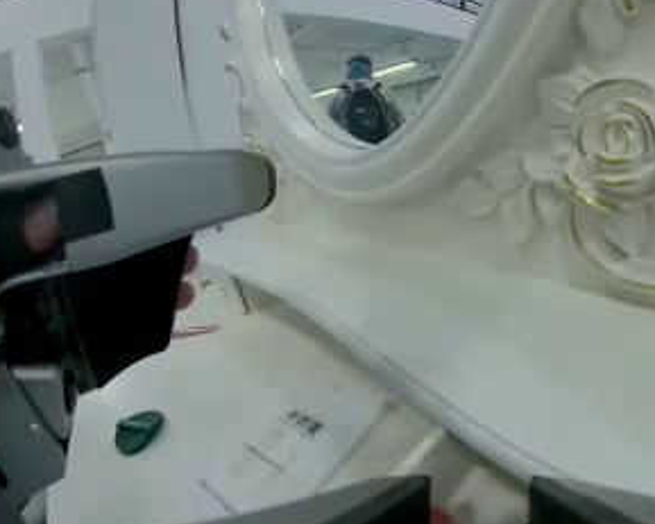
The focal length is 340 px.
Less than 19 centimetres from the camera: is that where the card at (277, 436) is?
No.
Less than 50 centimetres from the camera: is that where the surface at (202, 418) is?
Yes.
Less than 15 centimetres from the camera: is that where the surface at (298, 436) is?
No.
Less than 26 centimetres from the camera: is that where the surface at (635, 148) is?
Yes.
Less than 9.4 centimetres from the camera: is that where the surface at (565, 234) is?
No.
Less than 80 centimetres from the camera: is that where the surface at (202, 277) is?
Yes.
